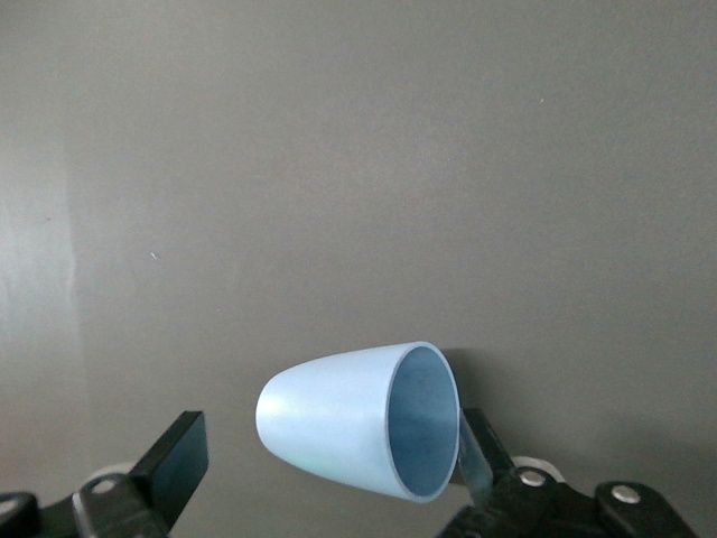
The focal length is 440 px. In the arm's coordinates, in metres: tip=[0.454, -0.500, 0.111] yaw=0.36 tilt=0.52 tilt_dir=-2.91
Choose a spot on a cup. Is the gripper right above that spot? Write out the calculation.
Cup: at (364, 419)
Where the gripper would land: (376, 410)
Gap right in the picture ≈ -0.007 m
Gap up in the picture ≈ -0.006 m
Picture right, in the arm's axes = (cos(yaw), sin(yaw)) = (cos(0.36), sin(0.36)) = (0.936, 0.352)
Picture up, in the arm's axes = (-sin(yaw), cos(yaw)) = (-0.352, 0.936)
Move = gap right · picture right + gap up · picture up = -0.007 · (0.936, 0.352) + (-0.006) · (-0.352, 0.936) = (-0.004, -0.008) m
New position = tip + move = (0.454, -0.500) + (-0.004, -0.008) = (0.450, -0.508) m
Length of the move = √((-0.004)² + (-0.008)²) = 0.009 m
Lined up (within 0.02 m)? 0.009 < 0.02, so yes
